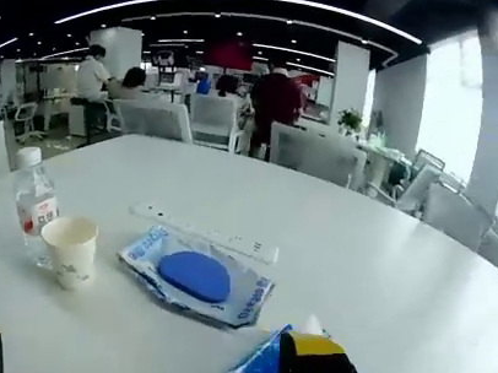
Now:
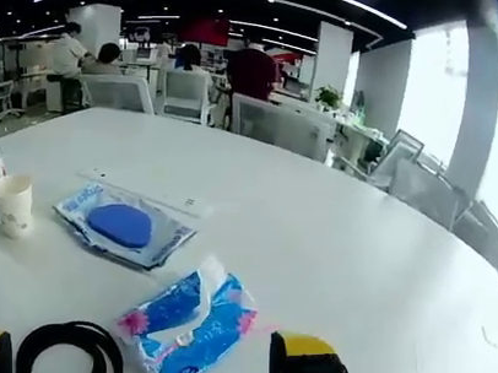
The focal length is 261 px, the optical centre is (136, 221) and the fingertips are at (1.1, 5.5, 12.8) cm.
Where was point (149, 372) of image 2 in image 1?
out of view
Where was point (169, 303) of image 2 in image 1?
[264, 365]
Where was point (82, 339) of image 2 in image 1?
out of view
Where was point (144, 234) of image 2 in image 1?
[223, 288]
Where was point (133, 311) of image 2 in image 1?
out of view
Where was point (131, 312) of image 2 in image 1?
out of view
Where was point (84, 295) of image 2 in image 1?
[168, 360]
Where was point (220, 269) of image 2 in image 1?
[318, 328]
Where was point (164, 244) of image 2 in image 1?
[248, 299]
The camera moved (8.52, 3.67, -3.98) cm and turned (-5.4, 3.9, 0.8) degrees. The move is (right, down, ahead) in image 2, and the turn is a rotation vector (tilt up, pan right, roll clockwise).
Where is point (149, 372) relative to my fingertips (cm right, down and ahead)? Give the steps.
Same point in image 1: out of view, so can't triangulate
Depth by eye ≈ 20.9 cm
Right of the camera ≈ 1.2 cm
Down from the camera ≈ 13.8 cm
Offset = (right, down, depth) − fingertips = (1.2, 13.8, 20.9) − (1.1, 5.5, 12.8) = (0.1, 8.3, 8.1) cm
Would the fingertips close on that exact spot? no
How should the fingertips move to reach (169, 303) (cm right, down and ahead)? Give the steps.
Same point in image 1: (264, 365)
Lens distortion: too large to triangulate
Depth by eye ≈ 28.7 cm
Right of the camera ≈ 3.8 cm
Down from the camera ≈ 9.5 cm
Offset = (right, down, depth) − fingertips = (3.8, 9.5, 28.7) − (1.1, 5.5, 12.8) = (2.7, 4.0, 15.9) cm
Would the fingertips close on that exact spot? no
